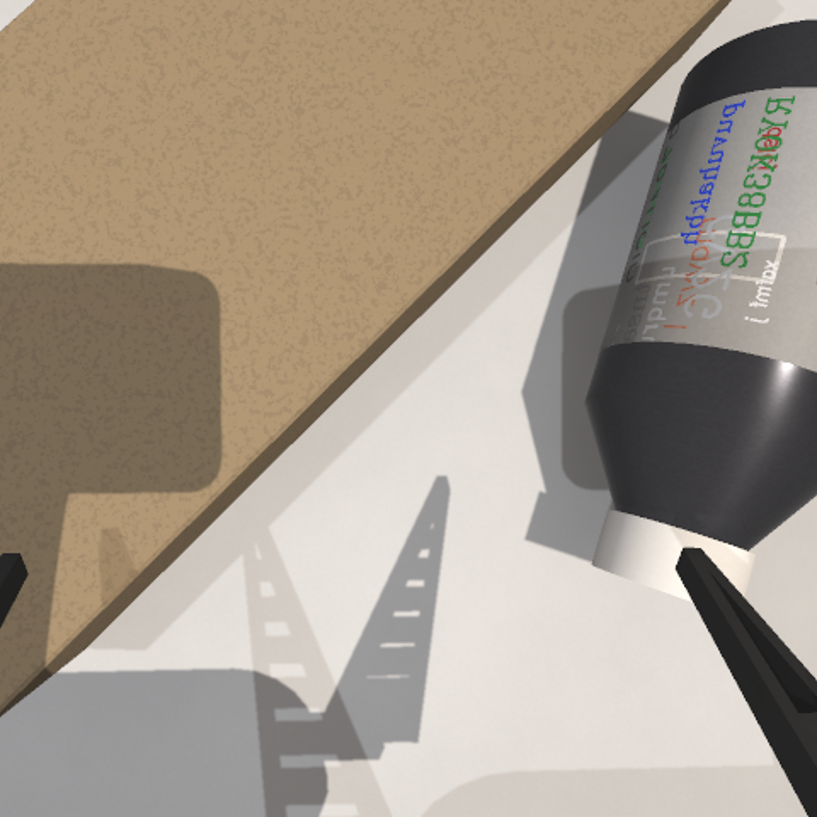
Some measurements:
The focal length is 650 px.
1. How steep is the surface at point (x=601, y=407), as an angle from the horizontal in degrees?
87 degrees
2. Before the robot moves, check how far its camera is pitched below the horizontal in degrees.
82 degrees
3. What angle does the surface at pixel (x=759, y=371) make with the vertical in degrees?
73 degrees
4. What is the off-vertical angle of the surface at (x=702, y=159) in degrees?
28 degrees
